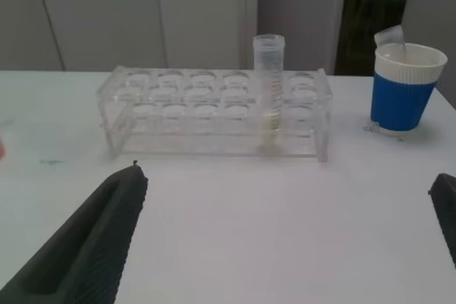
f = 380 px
**Question:** depth from camera for the blue-sleeved paper cup located at <407, 69>
No need to be exact.
**Answer:** That's 40 centimeters.

**Question:** How long does the blue-sleeved paper cup located at <407, 69> measure from end to end? No need to be exact.
**Answer:** Roughly 10 centimeters.

**Question:** the blue-sleeved paper cup located at <407, 69>, width
No need to be exact.
**Answer:** 6 centimeters

